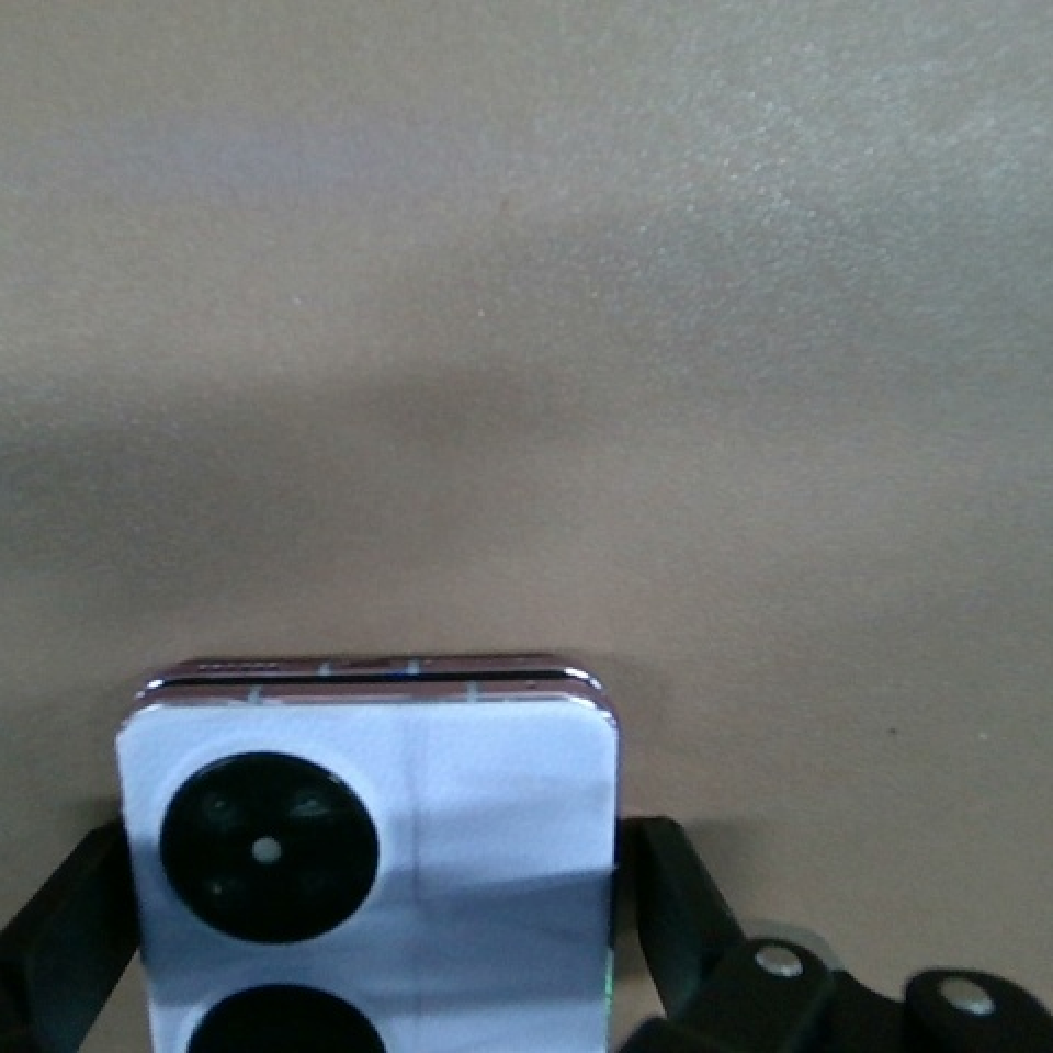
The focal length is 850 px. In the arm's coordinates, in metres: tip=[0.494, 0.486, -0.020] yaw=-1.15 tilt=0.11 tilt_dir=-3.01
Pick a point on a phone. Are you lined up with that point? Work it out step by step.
Phone: pixel (374, 839)
Going straight down, the gripper lands at: (388, 839)
Gap right in the picture ≈ 0.002 m
Gap up in the picture ≈ 0.026 m
Picture right, in the arm's axes = (cos(yaw), sin(yaw)) = (cos(-1.15), sin(-1.15)) = (0.408, -0.913)
Picture up, in the arm's axes = (-sin(yaw), cos(yaw)) = (0.913, 0.408)
Move = gap right * picture right + gap up * picture up = 0.002 * (0.408, -0.913) + 0.026 * (0.913, 0.408) = (0.025, 0.009) m
New position = tip + move = (0.494, 0.486) + (0.025, 0.009) = (0.519, 0.495) m
Length of the move = sqrt(0.025^2 + 0.009^2) = 0.027 m
Lined up (within 0.02 m)? 0.027 >= 0.02, so no
